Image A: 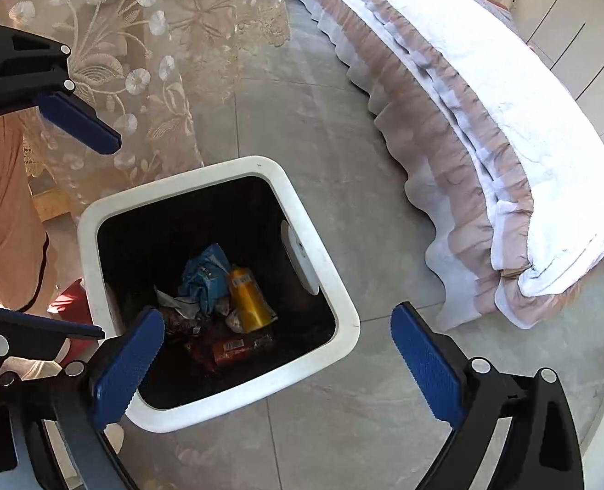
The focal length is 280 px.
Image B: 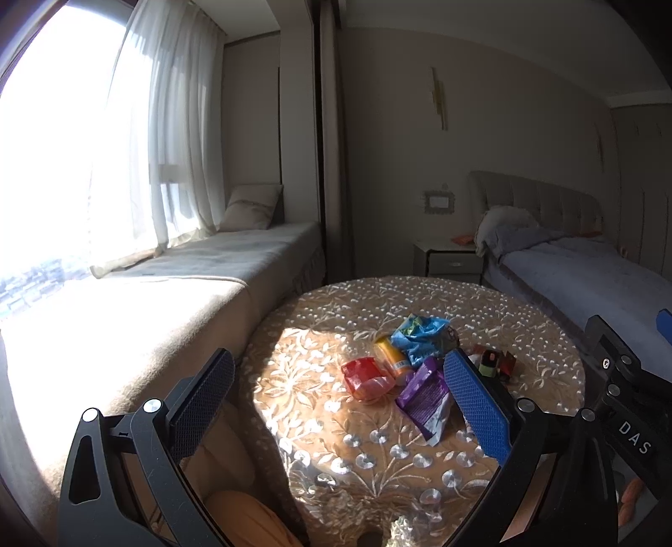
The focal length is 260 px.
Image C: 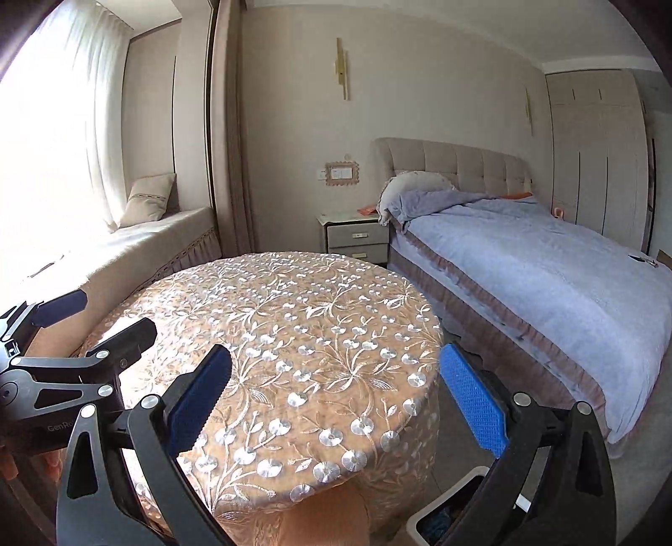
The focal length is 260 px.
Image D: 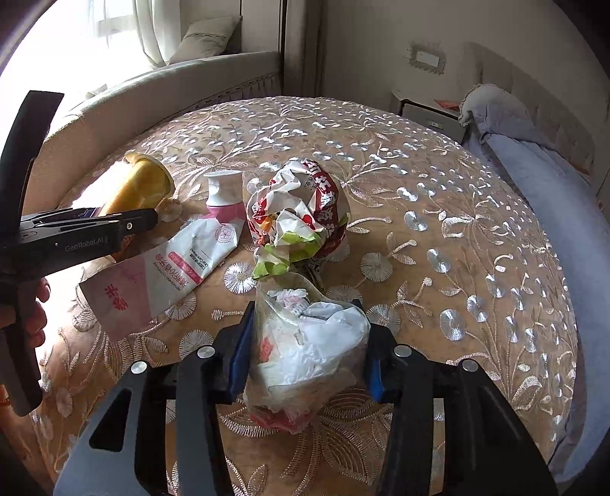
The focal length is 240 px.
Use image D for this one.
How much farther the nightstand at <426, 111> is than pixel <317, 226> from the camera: 97.2 cm.
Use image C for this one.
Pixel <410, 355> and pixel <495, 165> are 258.9 cm apart.
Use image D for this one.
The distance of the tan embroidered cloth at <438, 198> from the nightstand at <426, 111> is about 129.1 cm.
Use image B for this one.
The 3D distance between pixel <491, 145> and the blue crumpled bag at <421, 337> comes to 226.5 cm.
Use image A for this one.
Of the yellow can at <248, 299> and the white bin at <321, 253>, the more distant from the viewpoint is the yellow can.
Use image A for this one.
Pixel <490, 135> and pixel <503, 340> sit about 59.0 cm from each other.
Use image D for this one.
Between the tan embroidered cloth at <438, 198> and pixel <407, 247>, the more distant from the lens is the tan embroidered cloth at <438, 198>.
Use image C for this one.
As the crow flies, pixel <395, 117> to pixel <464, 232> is 134.2 cm.
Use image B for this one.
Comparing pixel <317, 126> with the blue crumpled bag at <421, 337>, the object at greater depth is pixel <317, 126>.
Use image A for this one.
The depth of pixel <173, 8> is 20.2 cm.
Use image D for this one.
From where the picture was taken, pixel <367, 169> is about 25.6 cm away.
